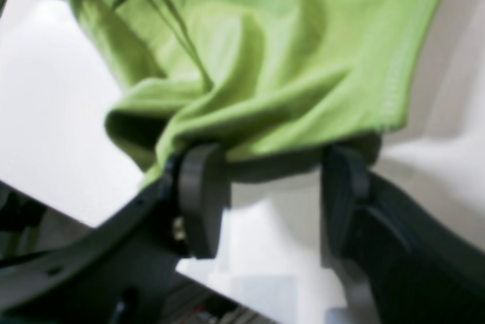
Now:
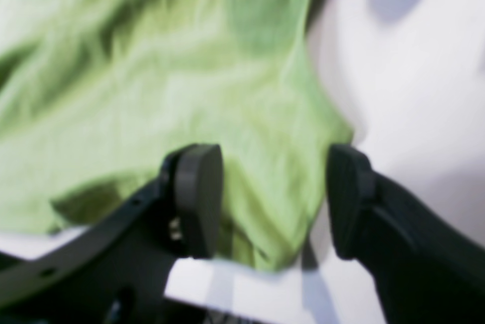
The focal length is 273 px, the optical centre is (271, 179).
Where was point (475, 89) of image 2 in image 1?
out of view
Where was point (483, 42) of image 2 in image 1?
out of view
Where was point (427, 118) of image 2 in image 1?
out of view
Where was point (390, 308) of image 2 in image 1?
on the gripper
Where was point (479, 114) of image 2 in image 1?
out of view
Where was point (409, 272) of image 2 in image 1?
on the gripper
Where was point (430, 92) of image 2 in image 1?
out of view
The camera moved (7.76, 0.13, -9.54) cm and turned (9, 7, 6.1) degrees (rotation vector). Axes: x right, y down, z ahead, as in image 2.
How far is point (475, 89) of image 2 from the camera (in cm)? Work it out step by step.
Same point in image 1: out of view, so can't triangulate
Estimated depth ≈ 15.9 cm
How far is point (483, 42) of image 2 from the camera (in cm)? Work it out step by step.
Same point in image 1: out of view, so can't triangulate
Estimated depth ≈ 15.7 cm
